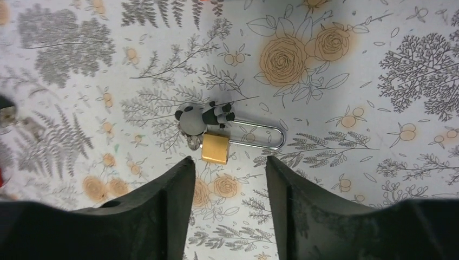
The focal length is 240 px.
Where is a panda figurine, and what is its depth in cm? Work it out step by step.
Pixel: (195, 116)
Edge pixels: (178, 124), (231, 108)
Span in pixels = √((231 − 178)² + (124 − 108)²) = 55 px
Physical span ≈ 5.5 cm
Depth = focal length × physical span / span in pixels = 240 × 5.5 / 55 = 24.0 cm
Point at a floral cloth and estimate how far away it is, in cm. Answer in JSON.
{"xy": [335, 70], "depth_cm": 19.4}
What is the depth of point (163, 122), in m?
0.25
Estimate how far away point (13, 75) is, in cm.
29.3
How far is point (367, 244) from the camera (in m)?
0.04
